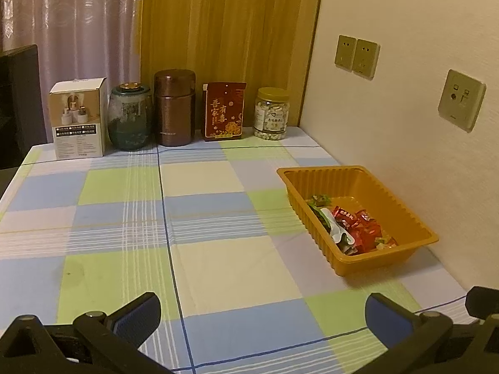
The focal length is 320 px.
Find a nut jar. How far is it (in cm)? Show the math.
Pixel: (271, 115)
Endpoints: (254, 112), (288, 115)
Size in pixels = sqrt((288 - 254)**2 + (115 - 112)**2) = 34 px
Physical size ~ 9.8 cm
Distance from the camera = focal length * physical size / size in pixels = 320 * 9.8 / 34 = 92.2 cm
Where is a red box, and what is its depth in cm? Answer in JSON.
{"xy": [224, 111], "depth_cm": 81.1}
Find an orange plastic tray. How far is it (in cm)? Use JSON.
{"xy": [407, 214], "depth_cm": 55.2}
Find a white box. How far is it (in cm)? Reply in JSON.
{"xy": [78, 121], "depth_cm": 64.7}
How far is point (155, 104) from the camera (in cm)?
76.7
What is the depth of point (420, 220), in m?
0.53
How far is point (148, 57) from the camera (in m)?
0.73
